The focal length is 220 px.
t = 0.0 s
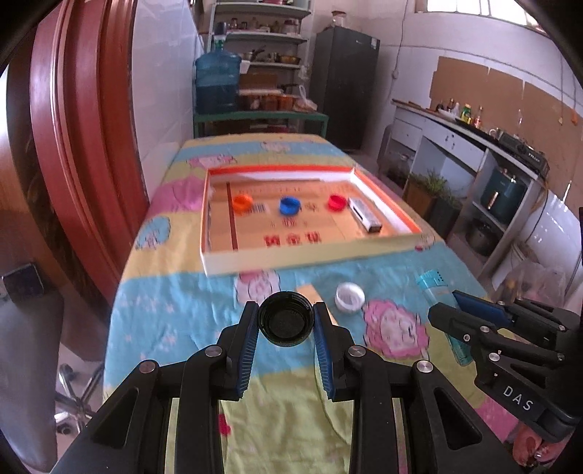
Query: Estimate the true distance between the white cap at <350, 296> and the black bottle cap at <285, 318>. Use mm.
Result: 126mm
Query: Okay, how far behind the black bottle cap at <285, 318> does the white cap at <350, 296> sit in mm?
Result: 106mm
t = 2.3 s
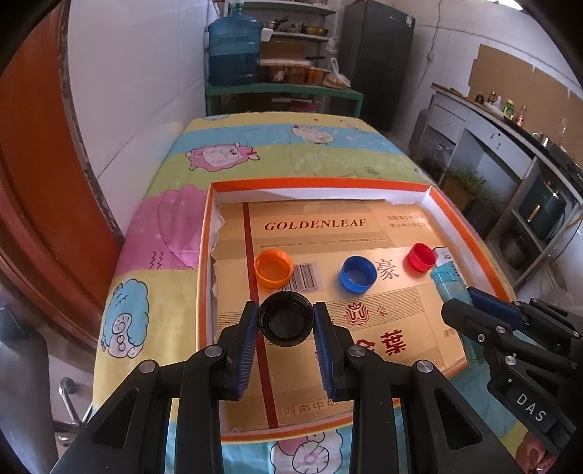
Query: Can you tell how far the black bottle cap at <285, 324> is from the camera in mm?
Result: 121mm
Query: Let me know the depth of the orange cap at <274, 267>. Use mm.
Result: 183mm
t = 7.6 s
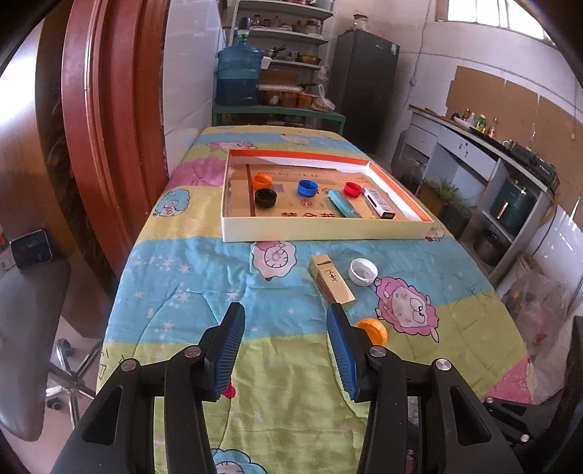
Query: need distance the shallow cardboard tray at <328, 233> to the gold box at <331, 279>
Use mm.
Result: 74mm
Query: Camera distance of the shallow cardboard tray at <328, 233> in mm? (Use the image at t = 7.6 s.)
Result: 262mm
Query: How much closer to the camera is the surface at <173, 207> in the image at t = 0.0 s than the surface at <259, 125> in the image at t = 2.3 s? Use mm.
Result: 116mm
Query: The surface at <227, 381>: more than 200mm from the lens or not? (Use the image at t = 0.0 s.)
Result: no
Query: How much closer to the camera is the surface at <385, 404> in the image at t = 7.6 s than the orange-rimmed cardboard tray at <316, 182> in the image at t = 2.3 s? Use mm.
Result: 196mm
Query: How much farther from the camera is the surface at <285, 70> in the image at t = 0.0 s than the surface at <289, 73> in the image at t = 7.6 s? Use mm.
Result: 784mm
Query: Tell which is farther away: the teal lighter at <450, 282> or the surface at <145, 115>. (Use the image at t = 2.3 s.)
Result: the surface at <145, 115>
